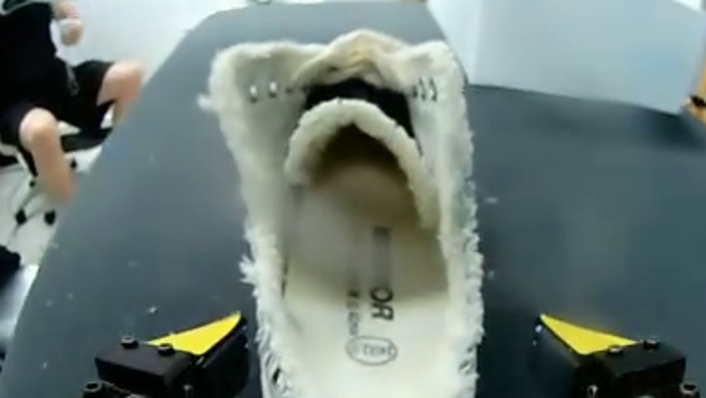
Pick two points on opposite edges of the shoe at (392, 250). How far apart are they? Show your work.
Actual size ~ 7.5 cm
Opposite edges: (245, 270), (476, 240)
Apparent size = sqrt((476 - 245)**2 + (270 - 240)**2) = 233 px
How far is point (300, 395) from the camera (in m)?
0.088
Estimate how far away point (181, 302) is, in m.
0.157
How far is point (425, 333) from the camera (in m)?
0.131
